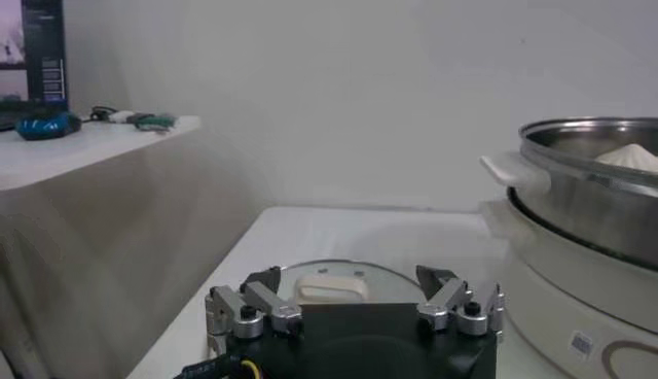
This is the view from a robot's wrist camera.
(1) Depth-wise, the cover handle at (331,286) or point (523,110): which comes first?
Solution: The cover handle at (331,286).
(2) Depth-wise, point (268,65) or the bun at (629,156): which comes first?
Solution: The bun at (629,156).
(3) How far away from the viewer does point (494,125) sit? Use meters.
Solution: 0.627 meters.
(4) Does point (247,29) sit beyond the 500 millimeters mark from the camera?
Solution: Yes.
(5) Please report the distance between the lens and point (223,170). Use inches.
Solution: 29.6 inches.
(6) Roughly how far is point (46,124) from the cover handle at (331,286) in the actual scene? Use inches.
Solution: 17.0 inches.
